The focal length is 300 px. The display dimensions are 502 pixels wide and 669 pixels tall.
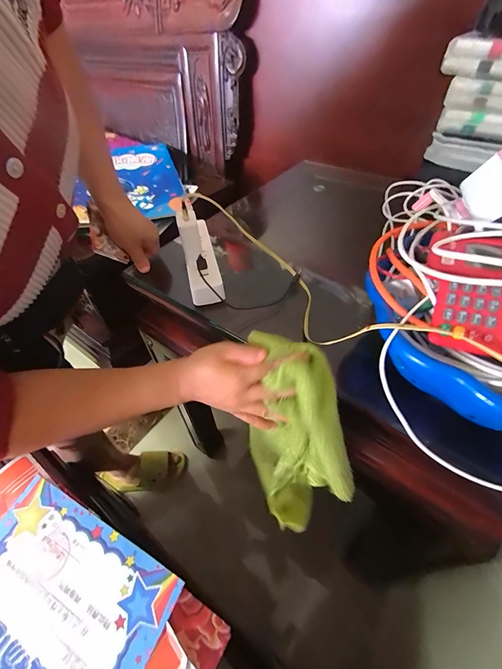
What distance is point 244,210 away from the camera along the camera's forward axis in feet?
3.398

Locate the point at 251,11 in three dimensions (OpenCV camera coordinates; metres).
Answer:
(0.002, -0.748, 0.687)

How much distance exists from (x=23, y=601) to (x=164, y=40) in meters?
1.200

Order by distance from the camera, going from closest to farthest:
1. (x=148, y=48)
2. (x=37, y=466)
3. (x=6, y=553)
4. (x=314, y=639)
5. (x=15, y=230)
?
(x=15, y=230) < (x=6, y=553) < (x=37, y=466) < (x=148, y=48) < (x=314, y=639)

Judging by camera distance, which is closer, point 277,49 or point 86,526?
point 86,526

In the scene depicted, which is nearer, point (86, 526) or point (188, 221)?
point (86, 526)

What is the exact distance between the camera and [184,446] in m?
1.016

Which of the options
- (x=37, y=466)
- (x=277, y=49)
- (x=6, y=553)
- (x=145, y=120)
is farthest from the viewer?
(x=145, y=120)

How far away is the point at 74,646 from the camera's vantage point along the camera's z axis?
25.6 centimetres

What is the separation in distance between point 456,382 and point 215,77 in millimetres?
960

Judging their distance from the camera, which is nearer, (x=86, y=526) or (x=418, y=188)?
(x=86, y=526)

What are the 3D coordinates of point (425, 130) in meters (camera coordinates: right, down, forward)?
(0.367, -0.428, 0.624)

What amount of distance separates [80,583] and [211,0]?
1101mm

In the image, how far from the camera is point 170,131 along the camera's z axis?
96.8 centimetres

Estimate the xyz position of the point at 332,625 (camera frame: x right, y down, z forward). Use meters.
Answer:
(0.375, 1.335, 1.361)

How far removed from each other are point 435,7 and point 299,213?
0.492 meters

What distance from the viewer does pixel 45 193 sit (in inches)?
9.62

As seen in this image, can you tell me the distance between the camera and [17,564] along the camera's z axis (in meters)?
0.294

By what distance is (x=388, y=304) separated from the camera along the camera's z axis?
27.2 centimetres

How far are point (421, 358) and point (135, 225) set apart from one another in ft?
1.312

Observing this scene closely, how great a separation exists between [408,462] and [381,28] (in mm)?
837

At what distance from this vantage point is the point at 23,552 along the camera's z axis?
0.300 metres

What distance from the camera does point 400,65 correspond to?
62.8cm
